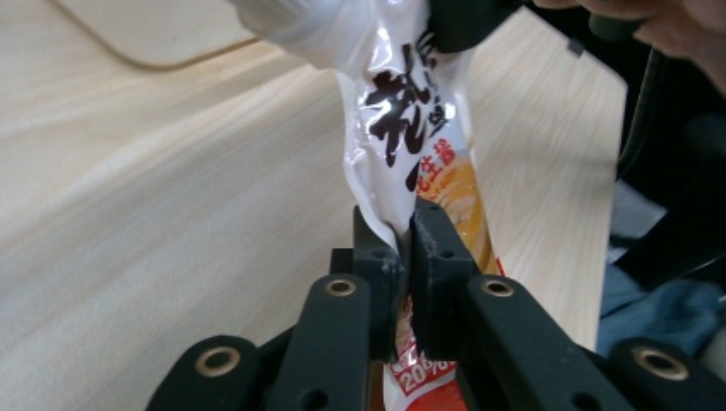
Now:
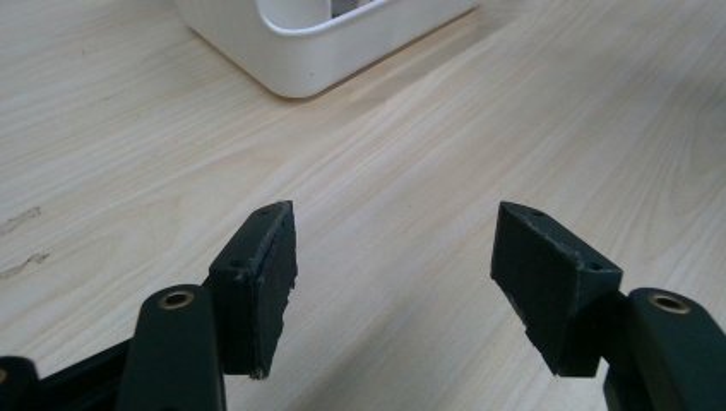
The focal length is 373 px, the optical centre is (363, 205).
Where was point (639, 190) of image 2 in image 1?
[490, 196]
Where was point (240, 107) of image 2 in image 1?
[68, 64]
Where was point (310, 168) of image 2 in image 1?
[167, 150]
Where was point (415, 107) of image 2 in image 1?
[293, 95]
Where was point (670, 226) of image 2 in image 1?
[512, 228]
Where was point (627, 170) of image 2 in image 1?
[481, 177]
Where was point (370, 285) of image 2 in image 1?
[238, 288]
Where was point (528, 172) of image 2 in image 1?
hidden
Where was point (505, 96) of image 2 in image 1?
hidden
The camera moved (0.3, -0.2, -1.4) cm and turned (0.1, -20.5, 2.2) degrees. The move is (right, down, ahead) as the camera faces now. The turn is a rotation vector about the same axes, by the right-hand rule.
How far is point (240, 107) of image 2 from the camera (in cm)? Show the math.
Match in image 1: (68, 64)
Lens distortion: small
Corrected for the turn = (68, 64) rotated by (-0.1, 20.5, -2.2) degrees = (239, 97)
Shift in y = 97 - 107 = -10 px
Pixels from centre = 97 - 205 = -108 px
Depth = (focal length * move down - pixels from centre * move ahead) / shift = (373 * (-0.2) - (-108) * (-1.4)) / (-10) = (-74.6 - 151.2) / (-10) = -225.8 / (-10) = 22.6 cm
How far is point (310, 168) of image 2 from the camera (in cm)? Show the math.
Match in image 1: (167, 150)
Lens distortion: small
Corrected for the turn = (167, 150) rotated by (-0.1, 20.5, -2.2) degrees = (314, 161)
Shift in y = 161 - 168 = -7 px, too small to triangulate
Depth by eye: about 20.0 cm
